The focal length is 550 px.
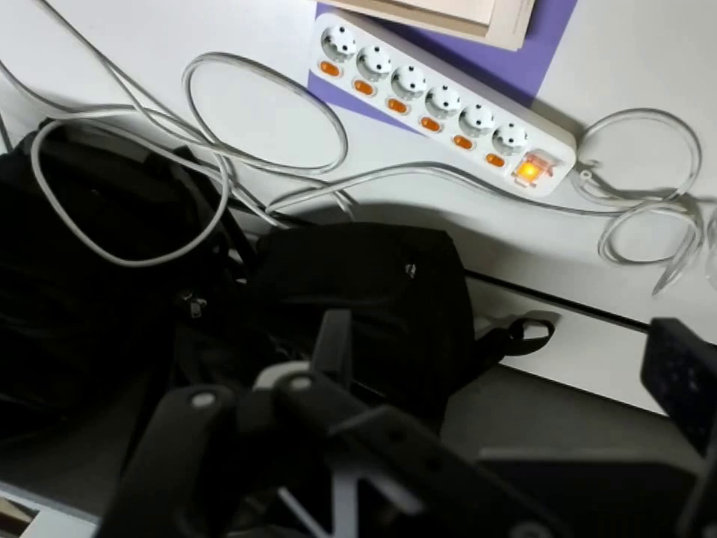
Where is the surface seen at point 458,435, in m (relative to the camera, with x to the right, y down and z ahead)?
(0.146, 0.244, 0.793)

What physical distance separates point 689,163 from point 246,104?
53.2cm

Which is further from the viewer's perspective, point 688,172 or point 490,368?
point 490,368

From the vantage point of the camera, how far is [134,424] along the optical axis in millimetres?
718

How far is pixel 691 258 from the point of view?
0.647 meters

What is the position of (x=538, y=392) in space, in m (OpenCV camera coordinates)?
(0.289, 0.198, 0.859)

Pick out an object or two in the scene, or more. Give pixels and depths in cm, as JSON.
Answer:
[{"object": "lit switch", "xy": [529, 172], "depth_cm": 60.6}, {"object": "white power strip", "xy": [442, 75], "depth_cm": 57.1}]

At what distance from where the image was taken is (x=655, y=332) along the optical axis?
0.151 metres

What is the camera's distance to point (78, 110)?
805mm

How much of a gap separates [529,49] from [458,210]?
8.73 inches

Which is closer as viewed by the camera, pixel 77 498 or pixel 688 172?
pixel 688 172

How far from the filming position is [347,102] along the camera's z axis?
66.7cm

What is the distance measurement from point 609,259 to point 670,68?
24.7 cm

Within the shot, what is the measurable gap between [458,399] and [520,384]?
0.114 m

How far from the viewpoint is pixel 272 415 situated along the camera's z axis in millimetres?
114

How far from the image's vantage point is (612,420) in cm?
83.7

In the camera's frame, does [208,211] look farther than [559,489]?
Yes

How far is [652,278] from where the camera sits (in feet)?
2.259
